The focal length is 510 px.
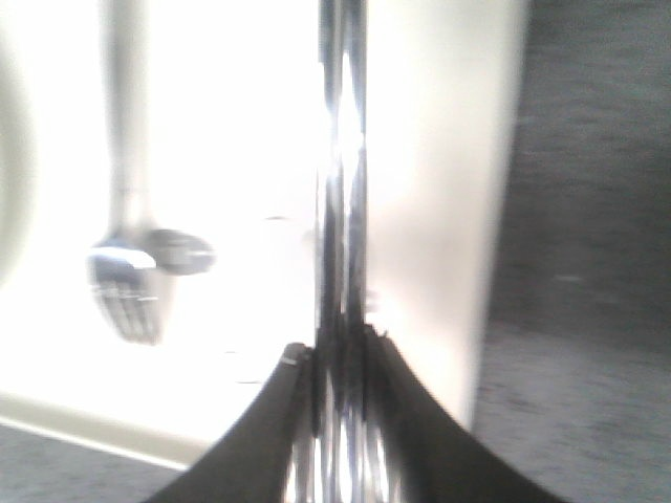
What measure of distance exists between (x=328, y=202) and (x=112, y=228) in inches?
4.99

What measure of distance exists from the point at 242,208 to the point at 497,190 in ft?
0.30

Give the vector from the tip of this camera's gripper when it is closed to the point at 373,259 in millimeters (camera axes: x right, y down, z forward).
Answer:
(12, -25, 73)

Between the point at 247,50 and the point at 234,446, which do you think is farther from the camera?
the point at 247,50

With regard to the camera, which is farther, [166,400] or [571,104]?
[166,400]

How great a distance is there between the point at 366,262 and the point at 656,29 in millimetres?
119

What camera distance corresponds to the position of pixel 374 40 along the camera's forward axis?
6.94 inches

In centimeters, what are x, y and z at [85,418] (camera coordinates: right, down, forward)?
(-10.7, 7.8, 22.5)

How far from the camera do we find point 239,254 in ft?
0.66

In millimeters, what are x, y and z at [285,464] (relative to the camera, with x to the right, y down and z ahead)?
(-6, 31, 71)

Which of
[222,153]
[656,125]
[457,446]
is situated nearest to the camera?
[457,446]

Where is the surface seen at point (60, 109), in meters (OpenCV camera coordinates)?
(-0.106, -0.051, 0.203)

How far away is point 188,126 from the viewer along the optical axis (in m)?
0.20

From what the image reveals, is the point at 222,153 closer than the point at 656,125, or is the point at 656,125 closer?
the point at 656,125

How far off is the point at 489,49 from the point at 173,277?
143 millimetres

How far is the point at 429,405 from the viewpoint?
8.5 cm

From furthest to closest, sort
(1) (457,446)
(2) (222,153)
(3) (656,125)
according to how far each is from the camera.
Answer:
(2) (222,153), (3) (656,125), (1) (457,446)

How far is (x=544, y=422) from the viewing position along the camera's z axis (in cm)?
18.9

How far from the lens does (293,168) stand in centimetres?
19.0

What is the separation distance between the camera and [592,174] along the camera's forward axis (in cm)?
17.3

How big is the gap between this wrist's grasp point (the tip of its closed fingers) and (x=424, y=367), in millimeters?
83

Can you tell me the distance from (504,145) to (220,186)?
10.4 centimetres

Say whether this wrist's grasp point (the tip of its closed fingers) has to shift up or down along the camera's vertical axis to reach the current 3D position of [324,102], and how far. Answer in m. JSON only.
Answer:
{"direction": "up", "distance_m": 0.062}

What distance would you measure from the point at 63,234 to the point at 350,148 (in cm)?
15.2

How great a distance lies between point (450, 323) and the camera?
0.614 feet

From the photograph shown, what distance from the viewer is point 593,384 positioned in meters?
0.18

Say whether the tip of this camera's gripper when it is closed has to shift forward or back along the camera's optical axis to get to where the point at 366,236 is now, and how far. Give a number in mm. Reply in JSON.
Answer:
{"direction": "forward", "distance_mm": 72}
